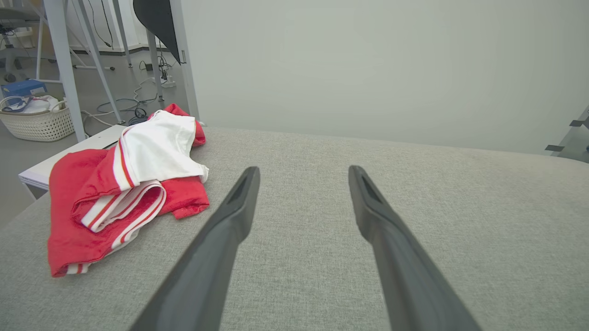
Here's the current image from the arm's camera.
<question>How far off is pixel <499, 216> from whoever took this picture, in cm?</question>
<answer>approximately 28.2 cm</answer>
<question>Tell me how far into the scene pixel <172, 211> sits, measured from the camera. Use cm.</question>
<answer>approximately 25.7 cm</answer>
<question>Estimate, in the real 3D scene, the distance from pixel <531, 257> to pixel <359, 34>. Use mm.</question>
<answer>approximately 530 mm</answer>
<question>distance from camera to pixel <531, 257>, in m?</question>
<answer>approximately 0.234 m</answer>
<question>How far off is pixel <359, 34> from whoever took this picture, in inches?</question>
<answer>approximately 21.5 in</answer>
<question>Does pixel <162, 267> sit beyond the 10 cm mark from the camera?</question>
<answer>yes</answer>
